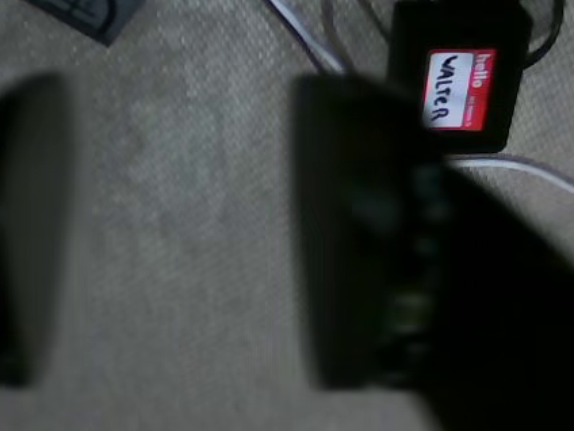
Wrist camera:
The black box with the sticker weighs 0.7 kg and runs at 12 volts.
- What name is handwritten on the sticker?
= WALTER
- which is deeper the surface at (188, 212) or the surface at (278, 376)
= surface at (278, 376)
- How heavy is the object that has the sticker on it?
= It weighs 0.7 kg.
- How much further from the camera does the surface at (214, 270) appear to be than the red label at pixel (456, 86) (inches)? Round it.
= 8
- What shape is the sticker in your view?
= The sticker is rectangular.
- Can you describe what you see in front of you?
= I see a grey textured surface with my blurry dark gripper fingers in the foreground. At the upper right is a black box with a red and white name sticker, with light and dark cables around it. Part of a dark object with a black marking shows at the upper left.
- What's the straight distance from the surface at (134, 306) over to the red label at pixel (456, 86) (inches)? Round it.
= 17
